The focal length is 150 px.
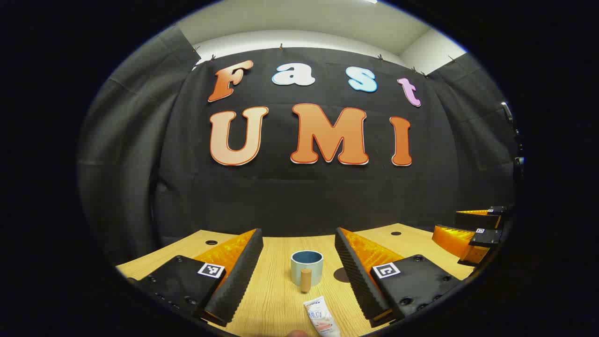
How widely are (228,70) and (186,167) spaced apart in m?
0.798

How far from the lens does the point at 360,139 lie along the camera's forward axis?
0.769 m

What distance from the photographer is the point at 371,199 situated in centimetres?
77.6

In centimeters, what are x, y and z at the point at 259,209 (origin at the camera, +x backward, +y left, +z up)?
(-74.7, 20.4, -22.5)

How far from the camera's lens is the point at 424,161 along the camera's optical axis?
2.612 ft

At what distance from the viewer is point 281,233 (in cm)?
75.3

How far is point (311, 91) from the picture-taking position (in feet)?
2.518

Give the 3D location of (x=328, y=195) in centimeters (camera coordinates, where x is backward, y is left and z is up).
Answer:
(-76.5, -16.3, -14.1)

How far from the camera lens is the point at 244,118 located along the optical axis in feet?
2.448

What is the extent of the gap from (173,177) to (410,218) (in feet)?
5.379

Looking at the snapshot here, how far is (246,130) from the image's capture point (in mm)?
746

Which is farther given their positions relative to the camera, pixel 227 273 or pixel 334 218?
pixel 334 218

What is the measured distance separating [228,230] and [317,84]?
3.673ft

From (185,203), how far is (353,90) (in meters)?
1.335

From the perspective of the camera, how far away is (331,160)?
2.513 feet
